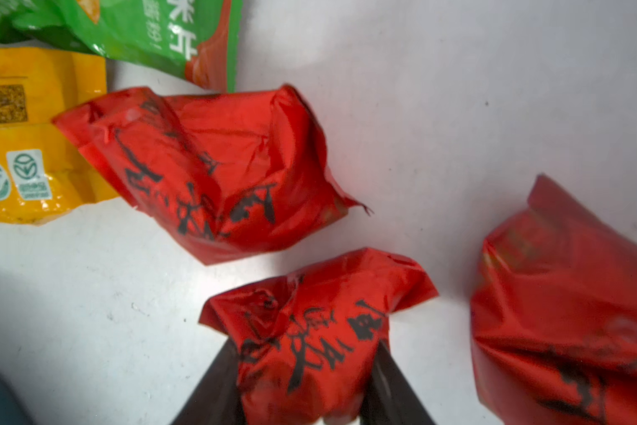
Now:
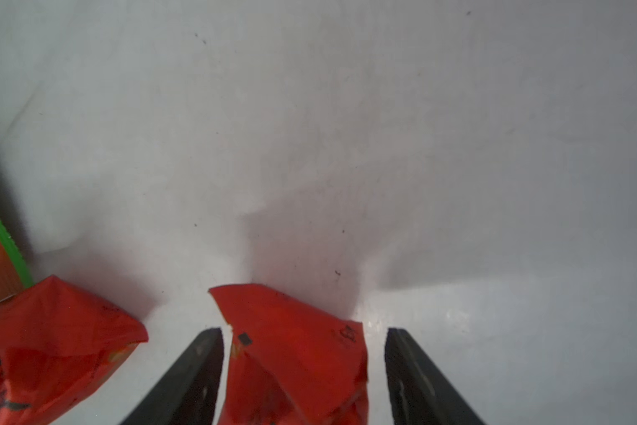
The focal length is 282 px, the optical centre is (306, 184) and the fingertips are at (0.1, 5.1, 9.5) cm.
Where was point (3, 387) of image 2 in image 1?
[272, 179]
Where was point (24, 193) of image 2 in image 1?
out of view
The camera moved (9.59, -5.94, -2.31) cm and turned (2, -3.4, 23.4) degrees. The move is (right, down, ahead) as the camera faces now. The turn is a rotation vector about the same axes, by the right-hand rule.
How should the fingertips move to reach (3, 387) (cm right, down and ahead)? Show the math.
Same point in image 1: (272, 179)
Lens distortion: small
With the camera's turn undone = (272, 179) rotated by (-2, 3.4, -23.4) degrees = (291, 199)
Parallax in x = 291 - 3 = 288 px
Pixels from centre = 291 - 306 = -15 px
Depth = (focal length * move right - pixels from centre * move ahead) / parallax = (282 * 9.59 - (-15) * (-2.31)) / 288 = (2704.38 - 34.65) / 288 = 2669.73 / 288 = 9.3 cm
Right of the camera: about -10.0 cm
Down from the camera: about 6.3 cm
Offset = (right, down, depth) - fingertips = (-10.0, 6.3, 9.3) - (0.1, 5.1, 9.5) = (-10.1, 1.2, -0.2) cm
If I closed now, would that point be between the fingertips? no
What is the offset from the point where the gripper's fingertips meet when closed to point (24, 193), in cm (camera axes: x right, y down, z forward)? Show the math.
Same point in image 1: out of view, so can't triangulate
Depth by eye: about 12.7 cm
Right of the camera = (x - centre x) * depth / focal length = (24 - 306) * 12.7 / 282 = -12.7 cm
Down from the camera = (y - centre y) * depth / focal length = (193 - 184) * 12.7 / 282 = 0.4 cm
Offset = (right, down, depth) - fingertips = (-12.7, 0.4, 12.7) - (0.1, 5.1, 9.5) = (-12.8, -4.7, 3.2) cm
If I closed now, would that point be between the fingertips? no
